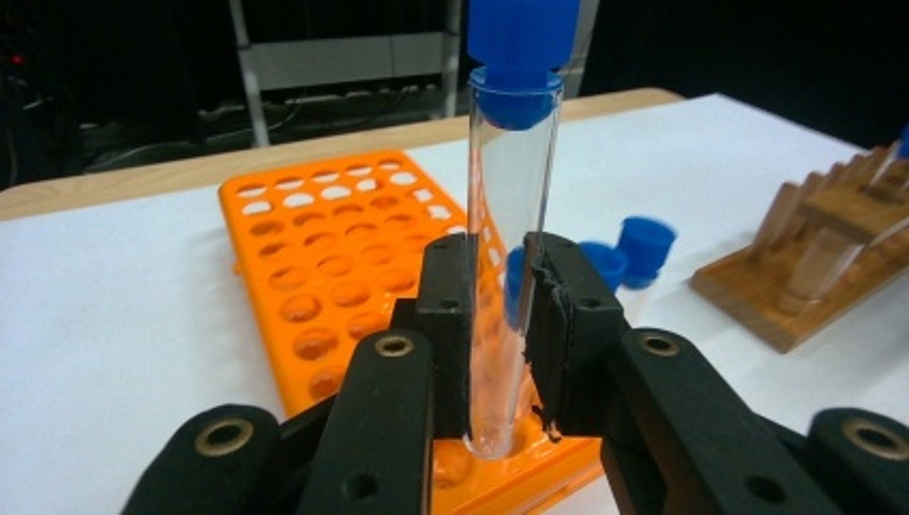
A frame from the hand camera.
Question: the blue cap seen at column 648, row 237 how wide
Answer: 1.5 cm

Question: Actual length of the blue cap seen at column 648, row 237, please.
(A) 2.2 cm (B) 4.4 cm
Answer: A

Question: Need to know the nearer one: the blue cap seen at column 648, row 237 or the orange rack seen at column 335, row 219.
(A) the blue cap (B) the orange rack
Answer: A

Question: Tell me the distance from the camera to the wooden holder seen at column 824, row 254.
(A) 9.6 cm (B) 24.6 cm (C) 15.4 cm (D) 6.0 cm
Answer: B

